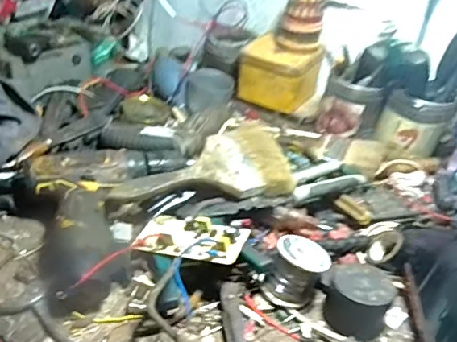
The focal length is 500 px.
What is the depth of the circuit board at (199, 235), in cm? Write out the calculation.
Opposite edges: (141, 229), (243, 245)
Physical span ≈ 10.4 cm
Apparent span = sqrt((243 - 141)^2 + (245 - 229)^2) = 103 px
Depth = focal length * physical span / apparent span = 500 * 10.4 / 103 = 50.5 cm
